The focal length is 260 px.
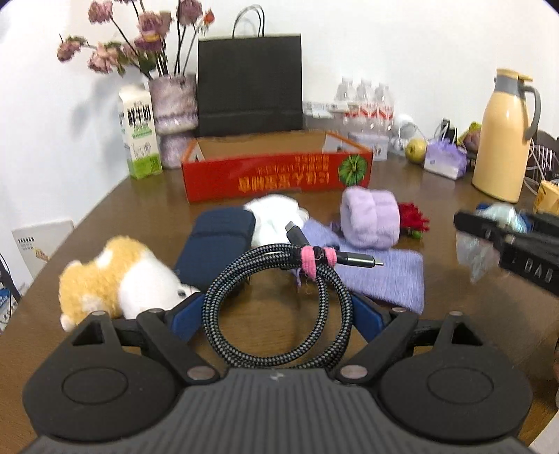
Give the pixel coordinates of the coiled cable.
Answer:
[275,307]

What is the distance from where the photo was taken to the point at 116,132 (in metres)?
0.645

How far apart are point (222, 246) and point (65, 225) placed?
899mm

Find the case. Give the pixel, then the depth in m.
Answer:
(216, 244), 0.257 m

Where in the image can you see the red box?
(275, 175)

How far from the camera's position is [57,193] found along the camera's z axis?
69.0 centimetres

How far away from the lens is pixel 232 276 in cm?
15.1

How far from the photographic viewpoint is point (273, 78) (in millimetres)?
551

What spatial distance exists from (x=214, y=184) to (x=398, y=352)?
0.381 m

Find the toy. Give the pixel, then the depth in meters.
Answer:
(115, 283), 0.179 meters

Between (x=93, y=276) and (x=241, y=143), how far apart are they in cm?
49.4

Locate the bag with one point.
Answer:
(249, 82)

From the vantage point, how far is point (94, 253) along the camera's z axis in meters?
0.295

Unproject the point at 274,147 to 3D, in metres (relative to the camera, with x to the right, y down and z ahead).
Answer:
(-0.011, -0.210, 0.616)

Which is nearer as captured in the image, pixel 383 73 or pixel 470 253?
pixel 470 253

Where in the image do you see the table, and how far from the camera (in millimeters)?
(466,294), 216 millimeters

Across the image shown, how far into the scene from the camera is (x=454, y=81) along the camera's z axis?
670mm

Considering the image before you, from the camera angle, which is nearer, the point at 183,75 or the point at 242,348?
the point at 242,348

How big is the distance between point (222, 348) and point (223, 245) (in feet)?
0.471

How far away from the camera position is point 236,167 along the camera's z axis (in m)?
0.398

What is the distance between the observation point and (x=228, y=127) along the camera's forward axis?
23.51 inches

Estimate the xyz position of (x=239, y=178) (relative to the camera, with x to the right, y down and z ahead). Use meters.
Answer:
(-0.062, -0.088, 0.409)

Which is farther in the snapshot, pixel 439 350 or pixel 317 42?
pixel 317 42
